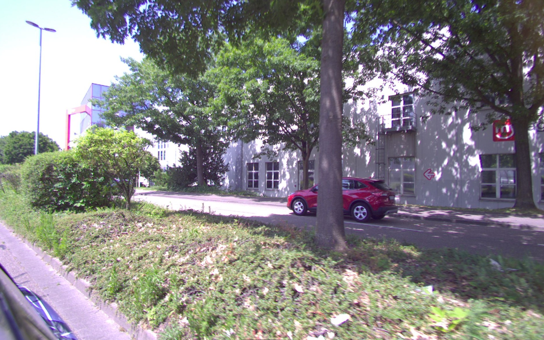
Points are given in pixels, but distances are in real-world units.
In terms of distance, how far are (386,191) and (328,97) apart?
658cm

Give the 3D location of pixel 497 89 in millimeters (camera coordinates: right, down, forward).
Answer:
(10006, -3373, 12320)

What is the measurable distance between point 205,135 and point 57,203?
1668 centimetres

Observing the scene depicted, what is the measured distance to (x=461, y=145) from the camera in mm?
19866

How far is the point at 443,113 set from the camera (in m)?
14.0

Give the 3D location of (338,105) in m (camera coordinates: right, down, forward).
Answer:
(1.05, -0.91, 4.19)

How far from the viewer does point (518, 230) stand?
9177mm

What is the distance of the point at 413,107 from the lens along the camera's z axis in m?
24.0

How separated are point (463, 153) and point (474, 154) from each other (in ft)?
2.01

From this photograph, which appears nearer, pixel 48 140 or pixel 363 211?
pixel 363 211

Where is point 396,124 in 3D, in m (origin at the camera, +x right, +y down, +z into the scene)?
(11.33, -3.82, 24.83)

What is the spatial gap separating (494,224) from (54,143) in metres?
87.9

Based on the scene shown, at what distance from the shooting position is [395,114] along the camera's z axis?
70.7 ft

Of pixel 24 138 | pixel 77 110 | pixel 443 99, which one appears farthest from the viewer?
pixel 24 138

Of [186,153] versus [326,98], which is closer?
[326,98]

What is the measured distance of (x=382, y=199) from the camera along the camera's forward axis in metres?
9.69

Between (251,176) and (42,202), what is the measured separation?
28.6 metres

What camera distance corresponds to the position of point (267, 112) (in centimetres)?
1807

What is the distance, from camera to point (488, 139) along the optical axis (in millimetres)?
18917

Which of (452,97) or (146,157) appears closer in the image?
(146,157)

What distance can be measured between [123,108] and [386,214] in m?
22.2

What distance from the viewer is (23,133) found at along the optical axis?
6831 cm

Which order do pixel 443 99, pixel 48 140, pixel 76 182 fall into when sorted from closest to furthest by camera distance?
pixel 76 182
pixel 443 99
pixel 48 140
